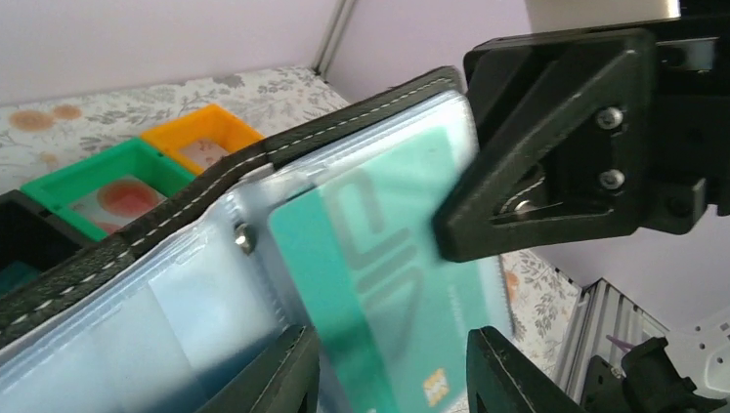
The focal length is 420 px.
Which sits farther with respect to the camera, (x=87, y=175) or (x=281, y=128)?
(x=281, y=128)

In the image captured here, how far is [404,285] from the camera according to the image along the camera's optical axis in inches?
4.44

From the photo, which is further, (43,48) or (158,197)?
(43,48)

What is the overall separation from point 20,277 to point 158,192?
137mm

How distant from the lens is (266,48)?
0.784 metres

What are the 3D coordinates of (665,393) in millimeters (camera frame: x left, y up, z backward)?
(-318, -199, -433)

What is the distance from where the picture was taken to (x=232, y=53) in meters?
0.728

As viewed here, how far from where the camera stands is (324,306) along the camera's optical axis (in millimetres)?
100

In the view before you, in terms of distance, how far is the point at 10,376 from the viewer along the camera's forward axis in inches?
2.66

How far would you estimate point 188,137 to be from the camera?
1.707ft

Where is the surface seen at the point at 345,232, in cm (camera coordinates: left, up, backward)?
(0.4, -0.6, -9.9)

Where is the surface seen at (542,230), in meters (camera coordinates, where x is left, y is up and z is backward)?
(-0.055, -0.008, -0.128)

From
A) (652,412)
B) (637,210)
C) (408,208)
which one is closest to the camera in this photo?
(408,208)

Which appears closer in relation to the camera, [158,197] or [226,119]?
[158,197]

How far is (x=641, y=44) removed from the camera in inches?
4.57

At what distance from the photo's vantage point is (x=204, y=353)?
0.085 metres

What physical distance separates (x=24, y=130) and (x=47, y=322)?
558 mm

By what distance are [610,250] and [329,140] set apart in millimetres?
803

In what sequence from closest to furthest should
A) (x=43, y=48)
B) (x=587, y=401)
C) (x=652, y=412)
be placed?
(x=652, y=412), (x=43, y=48), (x=587, y=401)

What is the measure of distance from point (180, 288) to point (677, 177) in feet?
0.485

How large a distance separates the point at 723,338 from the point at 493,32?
559 mm

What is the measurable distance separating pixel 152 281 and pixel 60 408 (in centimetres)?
2.3

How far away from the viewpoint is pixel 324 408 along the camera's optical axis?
11.2 cm
